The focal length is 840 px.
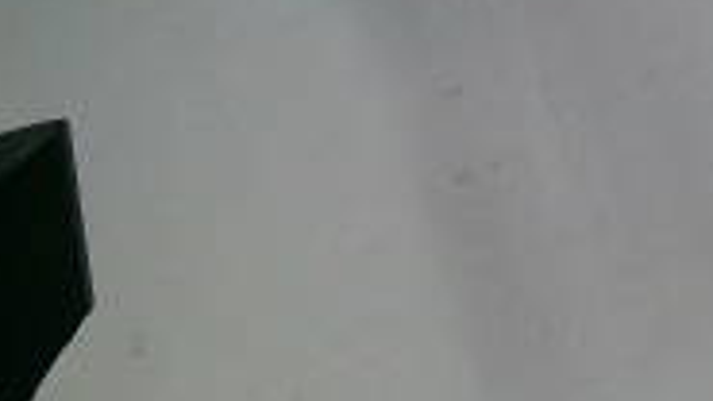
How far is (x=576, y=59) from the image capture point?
251 millimetres

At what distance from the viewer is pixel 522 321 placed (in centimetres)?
27.5

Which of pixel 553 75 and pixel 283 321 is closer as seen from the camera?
pixel 553 75

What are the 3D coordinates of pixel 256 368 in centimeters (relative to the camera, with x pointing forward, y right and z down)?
(27.9, -3.1, 5.3)

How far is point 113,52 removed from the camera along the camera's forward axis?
0.250 m

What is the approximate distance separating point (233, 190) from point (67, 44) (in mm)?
65

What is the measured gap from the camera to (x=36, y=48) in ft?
0.818

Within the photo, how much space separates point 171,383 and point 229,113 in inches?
3.55

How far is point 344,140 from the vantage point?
10.16 inches

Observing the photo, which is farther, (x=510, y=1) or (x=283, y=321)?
(x=283, y=321)

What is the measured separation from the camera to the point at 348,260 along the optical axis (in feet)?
0.882

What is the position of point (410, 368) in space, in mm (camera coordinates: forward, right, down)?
(279, 18, 54)

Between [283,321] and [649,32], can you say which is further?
[283,321]

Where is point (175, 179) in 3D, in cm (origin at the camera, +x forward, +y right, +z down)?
(26.1, -5.5, -0.7)

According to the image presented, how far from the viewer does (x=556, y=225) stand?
0.873ft

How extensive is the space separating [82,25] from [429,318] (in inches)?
5.51

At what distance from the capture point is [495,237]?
0.877 ft

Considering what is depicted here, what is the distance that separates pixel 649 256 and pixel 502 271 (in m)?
0.048

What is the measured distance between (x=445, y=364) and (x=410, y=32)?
109mm

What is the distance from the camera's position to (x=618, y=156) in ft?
0.853

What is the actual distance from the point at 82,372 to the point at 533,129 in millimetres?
162
